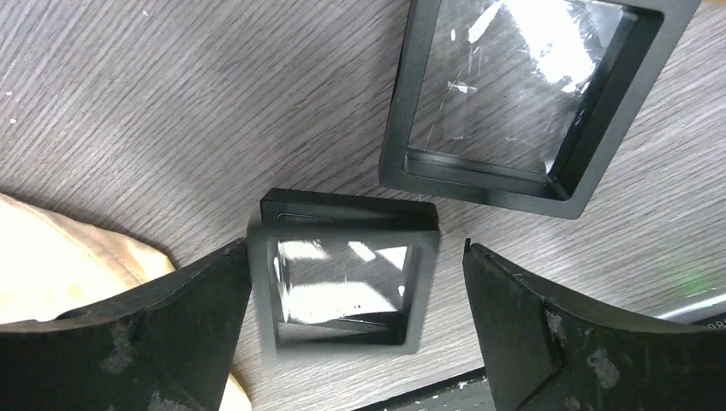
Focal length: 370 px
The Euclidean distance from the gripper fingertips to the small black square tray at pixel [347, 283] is 0.015 m.
